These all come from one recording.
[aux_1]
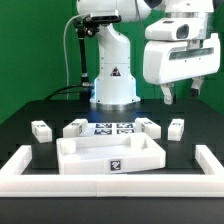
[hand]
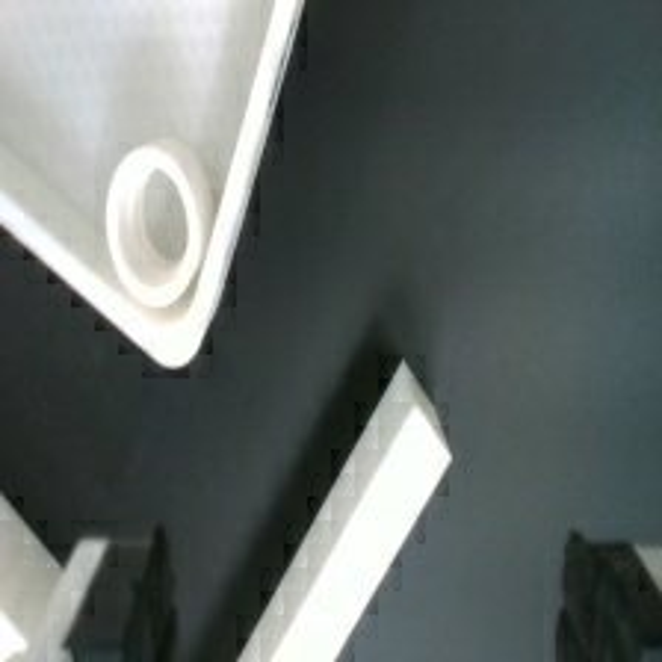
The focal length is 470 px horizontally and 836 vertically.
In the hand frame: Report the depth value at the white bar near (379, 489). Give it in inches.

It's about 7.4 in away.

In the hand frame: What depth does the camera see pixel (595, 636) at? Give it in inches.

3.0 in.

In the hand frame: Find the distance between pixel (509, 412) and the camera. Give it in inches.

Around 8.5 in.

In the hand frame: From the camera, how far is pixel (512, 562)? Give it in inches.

Its depth is about 9.0 in.

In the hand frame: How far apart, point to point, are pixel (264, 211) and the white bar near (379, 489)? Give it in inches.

3.2 in or so.

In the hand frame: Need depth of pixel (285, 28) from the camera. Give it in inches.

Around 6.2 in.

